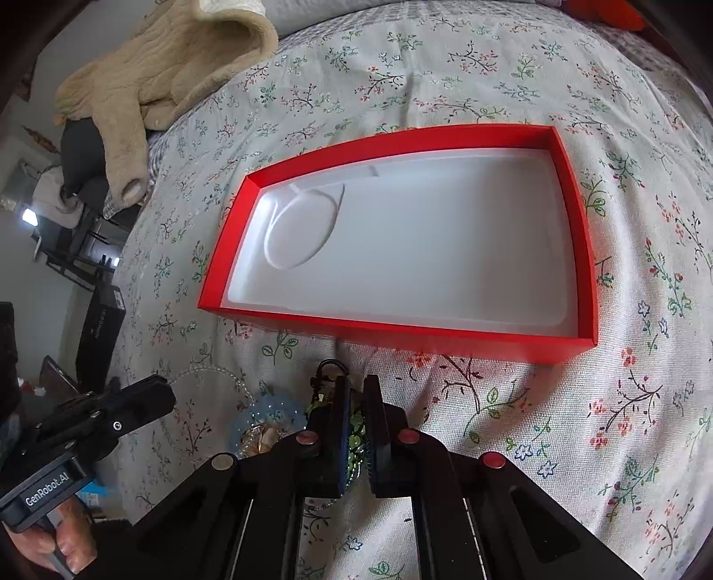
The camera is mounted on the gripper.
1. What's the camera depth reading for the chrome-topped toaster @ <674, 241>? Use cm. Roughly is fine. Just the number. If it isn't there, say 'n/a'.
n/a
